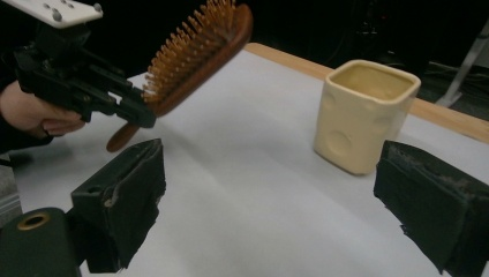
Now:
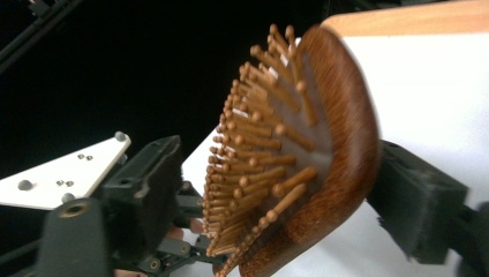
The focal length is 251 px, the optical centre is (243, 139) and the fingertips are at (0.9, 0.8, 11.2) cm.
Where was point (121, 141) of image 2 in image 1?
[96, 11]
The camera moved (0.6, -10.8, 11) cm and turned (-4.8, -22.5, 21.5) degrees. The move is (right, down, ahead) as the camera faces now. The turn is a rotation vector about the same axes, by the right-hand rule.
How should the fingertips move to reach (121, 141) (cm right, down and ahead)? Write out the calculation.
Match in image 1: (96, 11)
Lens distortion: small
With the camera's turn undone = (96, 11) rotated by (4.8, 22.5, -21.5) degrees = (170, 46)
Shift in y = 46 − 141 = -95 px
Pixels from centre = 46 − 139 = -93 px
Depth = (focal length × move down − pixels from centre × move ahead) ÷ shift = (251 × (-10.8) − (-93) × 11) ÷ (-95) = (-2710.8 − (-1023)) ÷ (-95) = -1687.8 ÷ (-95) = 17.8 cm
Right of the camera = (x − centre x) × depth ÷ focal length = (121 − 243) × 17.8 ÷ 251 = -8.7 cm
Down from the camera = (y − centre y) × depth ÷ focal length = (141 − 139) × 17.8 ÷ 251 = 0.1 cm
Offset = (right, down, depth) − fingertips = (-8.7, 0.1, 17.8) − (0.9, 0.8, 11.2) = (-9.6, -0.7, 6.6) cm
Would closing now pinch that exact spot? no
